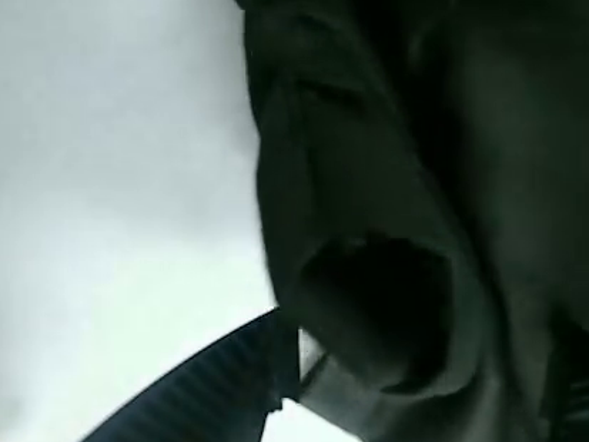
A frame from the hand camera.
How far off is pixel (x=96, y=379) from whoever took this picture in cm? 17.3cm
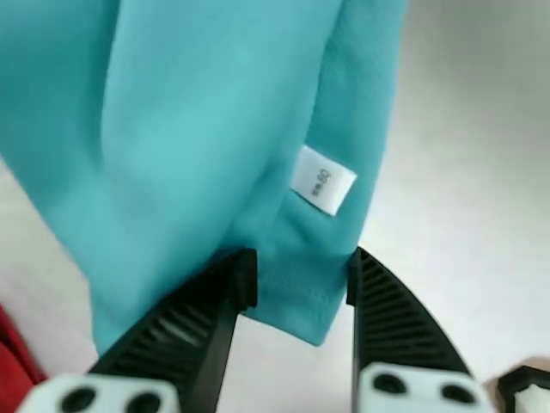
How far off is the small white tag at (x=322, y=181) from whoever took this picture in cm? 13.1cm
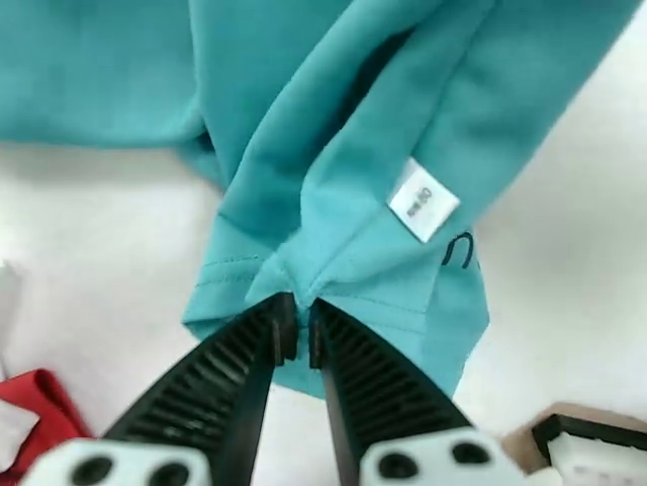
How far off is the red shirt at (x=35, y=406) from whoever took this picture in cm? 21.1cm
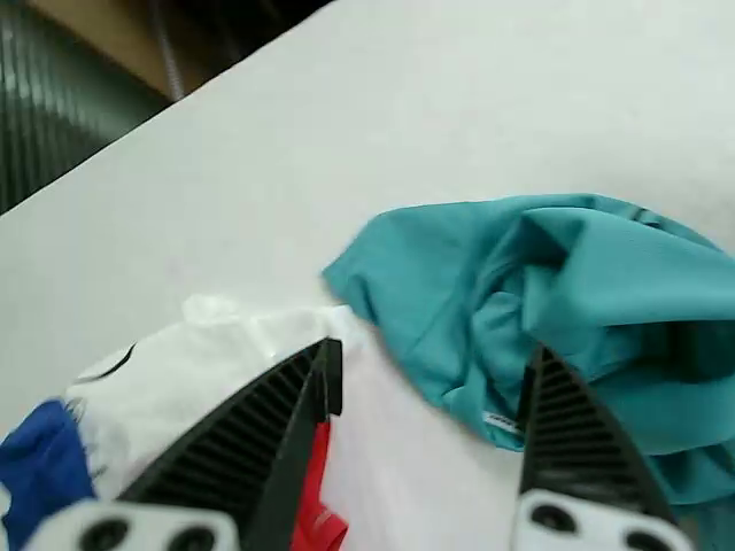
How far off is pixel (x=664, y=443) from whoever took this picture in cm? 24.5cm
